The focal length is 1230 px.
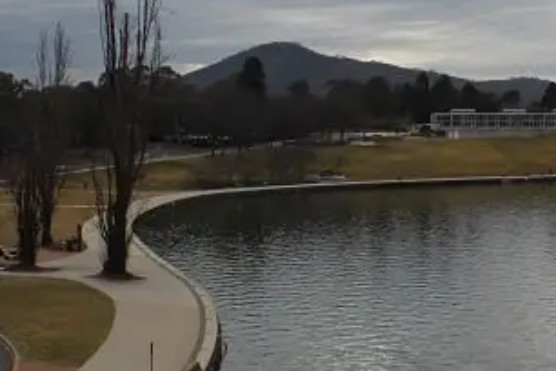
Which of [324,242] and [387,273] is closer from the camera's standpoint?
[387,273]

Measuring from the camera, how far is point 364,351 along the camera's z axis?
38160 millimetres

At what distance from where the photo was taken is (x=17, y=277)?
50.5m

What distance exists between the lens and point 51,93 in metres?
68.1

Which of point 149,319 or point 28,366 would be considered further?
point 149,319

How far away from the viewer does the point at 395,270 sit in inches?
2282

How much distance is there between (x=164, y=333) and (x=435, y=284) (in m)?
18.3

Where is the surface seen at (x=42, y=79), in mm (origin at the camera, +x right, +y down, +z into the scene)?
(-12858, -5875, 69329)

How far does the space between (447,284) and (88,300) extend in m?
16.3

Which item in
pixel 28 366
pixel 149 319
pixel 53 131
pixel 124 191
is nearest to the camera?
pixel 28 366

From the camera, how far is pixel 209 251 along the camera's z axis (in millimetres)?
67117

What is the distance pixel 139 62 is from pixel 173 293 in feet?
36.7

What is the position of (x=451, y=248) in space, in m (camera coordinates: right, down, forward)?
(9.45, 3.43, 66.87)

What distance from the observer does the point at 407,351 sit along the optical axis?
3802 cm

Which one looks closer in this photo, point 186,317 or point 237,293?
point 186,317

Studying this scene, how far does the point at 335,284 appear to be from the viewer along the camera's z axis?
53.4 metres

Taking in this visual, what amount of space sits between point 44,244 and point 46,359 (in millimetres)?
30859

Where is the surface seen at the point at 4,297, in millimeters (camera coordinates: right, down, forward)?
(-9402, 3843, 44210)

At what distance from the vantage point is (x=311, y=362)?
3680 cm

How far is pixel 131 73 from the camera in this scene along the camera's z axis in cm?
5374

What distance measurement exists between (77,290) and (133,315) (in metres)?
6.44

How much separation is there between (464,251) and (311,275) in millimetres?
11841

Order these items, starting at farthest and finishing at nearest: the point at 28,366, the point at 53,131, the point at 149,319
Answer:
the point at 53,131, the point at 149,319, the point at 28,366
